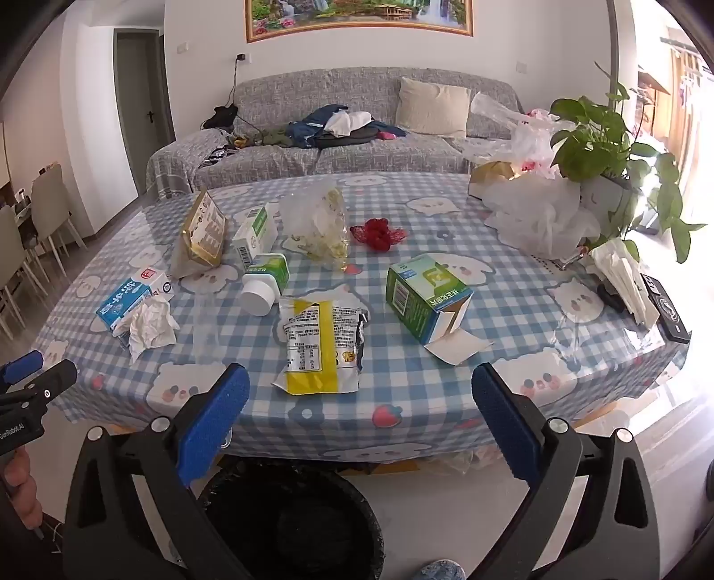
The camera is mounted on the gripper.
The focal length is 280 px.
Where should a robot be, left or right of the blue checked cloth at 561,349, to pull it away from the side edge of the picture it's nearest? Answer: left
After turning this image 90 degrees to the right, is the blue checked cloth at 561,349 in the bottom or top half? Answer: bottom
